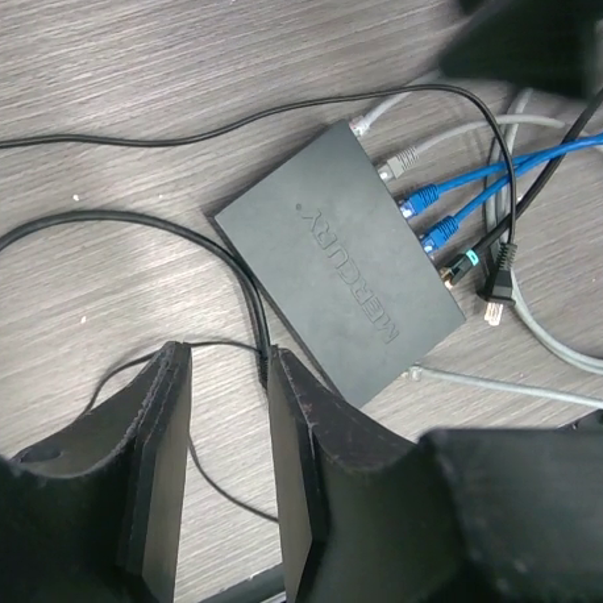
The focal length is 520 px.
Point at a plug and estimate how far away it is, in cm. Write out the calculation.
Position in the image: (497, 292)
Opposite edges: (495, 326), (499, 252)
Size in pixels = √((499 − 495)² + (326 − 252)²) = 74 px
Actual size ≈ 5.1 cm
Depth = focal length × actual size ÷ size in pixels = 520 × 5.1 ÷ 74 = 35.8 cm
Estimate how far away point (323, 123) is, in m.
0.330
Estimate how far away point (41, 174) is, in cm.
29.6
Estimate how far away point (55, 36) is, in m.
0.287
